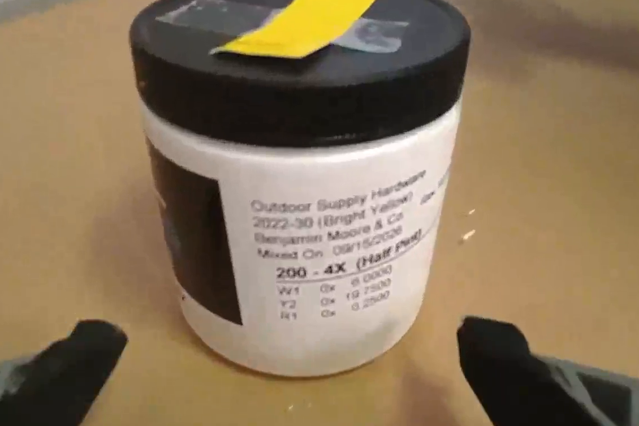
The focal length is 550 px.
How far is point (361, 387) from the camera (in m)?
0.136
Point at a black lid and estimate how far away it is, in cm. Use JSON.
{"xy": [330, 98], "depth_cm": 9.2}
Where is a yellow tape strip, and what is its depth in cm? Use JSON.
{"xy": [320, 16], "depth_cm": 11.4}
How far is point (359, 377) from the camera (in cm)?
13.8
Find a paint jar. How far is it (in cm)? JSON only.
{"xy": [300, 176], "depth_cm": 10.0}
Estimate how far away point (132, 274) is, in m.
0.169
